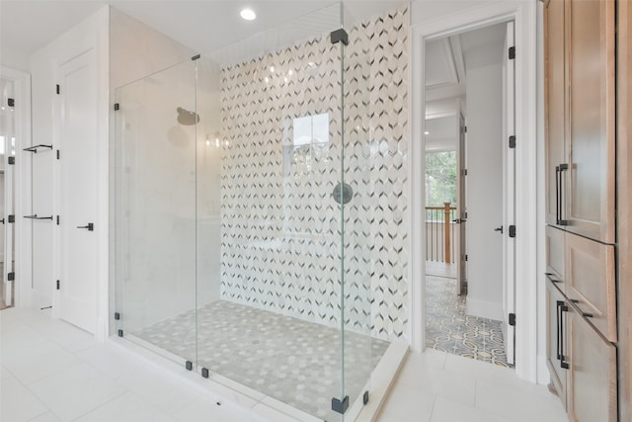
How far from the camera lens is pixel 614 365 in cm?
89

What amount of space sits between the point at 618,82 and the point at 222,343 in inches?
102

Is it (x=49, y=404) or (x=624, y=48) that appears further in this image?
(x=49, y=404)

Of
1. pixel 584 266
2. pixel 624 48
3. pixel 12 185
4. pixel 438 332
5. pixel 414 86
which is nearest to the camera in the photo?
pixel 624 48

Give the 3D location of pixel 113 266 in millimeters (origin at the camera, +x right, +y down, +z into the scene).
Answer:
(-1726, 470, 2482)

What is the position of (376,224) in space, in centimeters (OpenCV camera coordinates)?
(50, 11, 242)

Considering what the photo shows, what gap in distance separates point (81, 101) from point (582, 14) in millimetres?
3545

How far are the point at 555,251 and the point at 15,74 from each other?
5103mm

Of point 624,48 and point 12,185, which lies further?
point 12,185

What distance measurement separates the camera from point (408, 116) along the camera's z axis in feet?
7.29

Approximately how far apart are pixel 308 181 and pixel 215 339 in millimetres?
1473

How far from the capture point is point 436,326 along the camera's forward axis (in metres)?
2.73

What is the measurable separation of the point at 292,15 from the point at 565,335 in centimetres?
287

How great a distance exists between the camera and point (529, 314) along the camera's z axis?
1.85 metres

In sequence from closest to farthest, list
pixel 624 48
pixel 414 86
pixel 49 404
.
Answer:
pixel 624 48
pixel 49 404
pixel 414 86

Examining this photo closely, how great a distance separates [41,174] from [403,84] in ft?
12.4

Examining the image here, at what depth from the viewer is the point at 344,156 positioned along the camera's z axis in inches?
67.5

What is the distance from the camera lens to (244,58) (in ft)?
8.33

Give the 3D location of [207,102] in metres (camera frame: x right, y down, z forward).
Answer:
(-1.00, -1.00, 2.69)

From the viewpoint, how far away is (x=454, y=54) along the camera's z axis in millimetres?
2941

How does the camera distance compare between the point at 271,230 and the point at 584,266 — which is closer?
the point at 584,266

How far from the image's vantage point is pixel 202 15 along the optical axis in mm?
2514

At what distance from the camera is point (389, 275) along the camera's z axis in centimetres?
237
